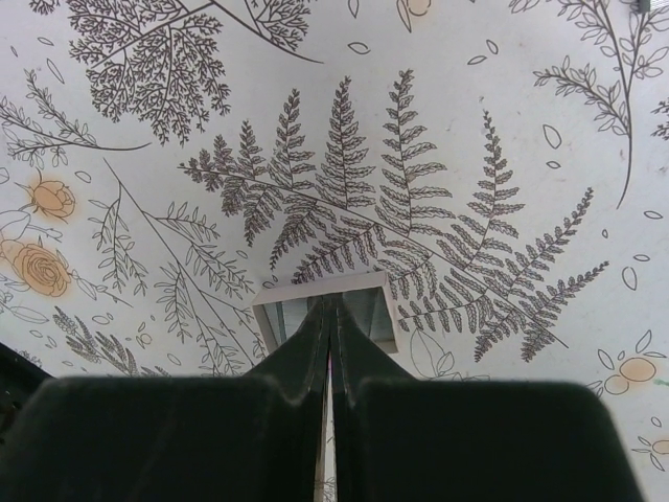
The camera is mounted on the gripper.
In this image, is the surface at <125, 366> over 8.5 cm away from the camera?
yes
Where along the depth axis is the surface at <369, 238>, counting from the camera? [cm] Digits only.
15.5
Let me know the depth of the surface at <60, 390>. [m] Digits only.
0.034
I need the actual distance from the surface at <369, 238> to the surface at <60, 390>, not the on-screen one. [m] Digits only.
0.128
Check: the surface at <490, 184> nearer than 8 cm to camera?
no
